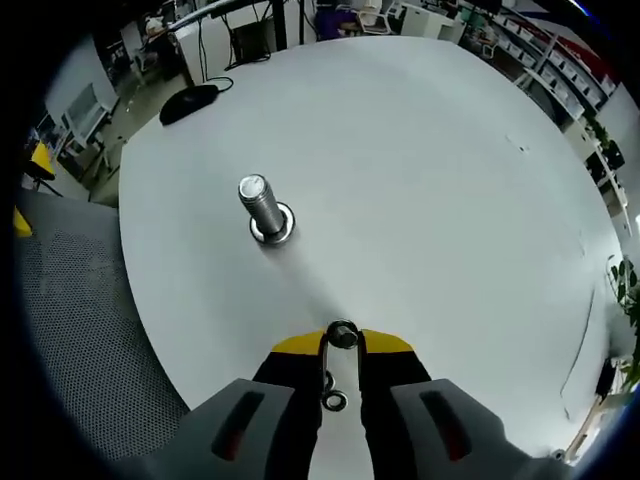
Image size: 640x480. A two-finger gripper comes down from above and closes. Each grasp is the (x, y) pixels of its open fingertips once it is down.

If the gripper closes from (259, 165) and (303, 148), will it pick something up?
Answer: No

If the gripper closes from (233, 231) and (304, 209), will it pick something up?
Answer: Yes

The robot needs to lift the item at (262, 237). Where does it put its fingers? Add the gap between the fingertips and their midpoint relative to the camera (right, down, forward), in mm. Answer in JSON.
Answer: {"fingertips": [[239, 228], [292, 197]], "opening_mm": 41, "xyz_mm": [-46, -18, 135]}

